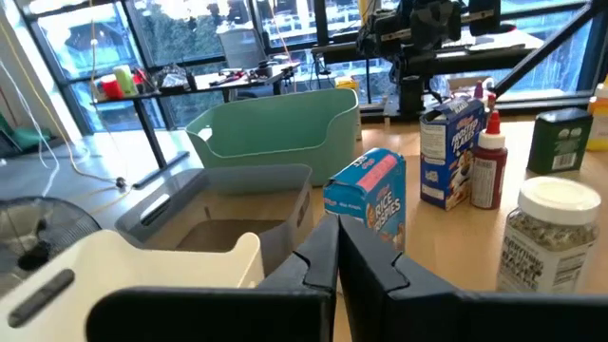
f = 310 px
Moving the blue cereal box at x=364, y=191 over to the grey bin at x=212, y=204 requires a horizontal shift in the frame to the left.
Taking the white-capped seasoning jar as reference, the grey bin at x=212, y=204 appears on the left side in the photo.
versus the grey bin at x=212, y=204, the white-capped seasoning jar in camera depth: closer
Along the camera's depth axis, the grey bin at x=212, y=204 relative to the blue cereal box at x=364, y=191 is farther.
